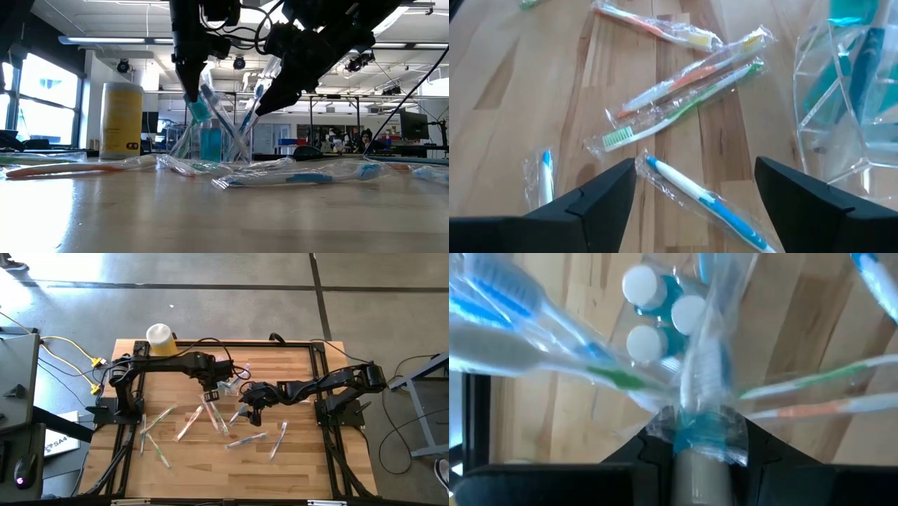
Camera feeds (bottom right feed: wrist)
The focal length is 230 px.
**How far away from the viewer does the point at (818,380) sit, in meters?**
approximately 0.209 meters

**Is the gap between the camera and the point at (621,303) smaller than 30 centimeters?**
yes

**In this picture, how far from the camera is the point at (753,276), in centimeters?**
approximately 20.5 centimeters

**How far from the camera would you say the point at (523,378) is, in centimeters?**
approximately 28.1 centimeters

